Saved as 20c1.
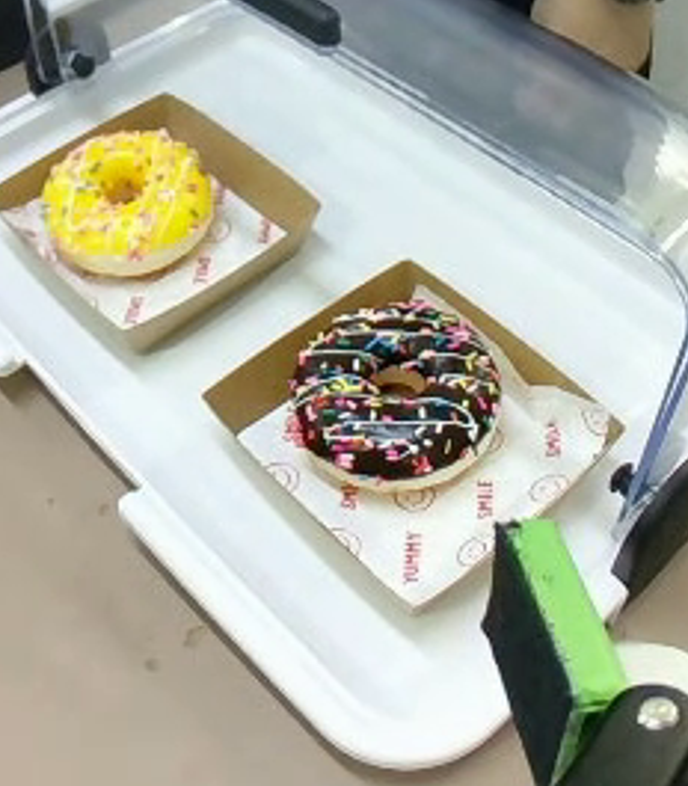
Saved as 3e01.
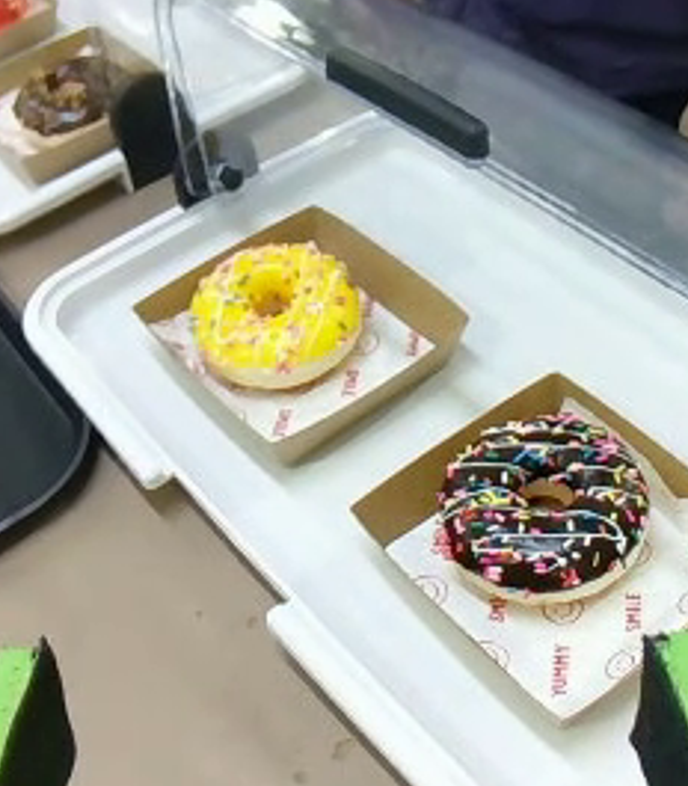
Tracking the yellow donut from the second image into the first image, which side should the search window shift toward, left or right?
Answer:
Left
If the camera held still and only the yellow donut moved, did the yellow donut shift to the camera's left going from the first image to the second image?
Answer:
No
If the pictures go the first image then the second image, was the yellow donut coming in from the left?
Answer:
Yes
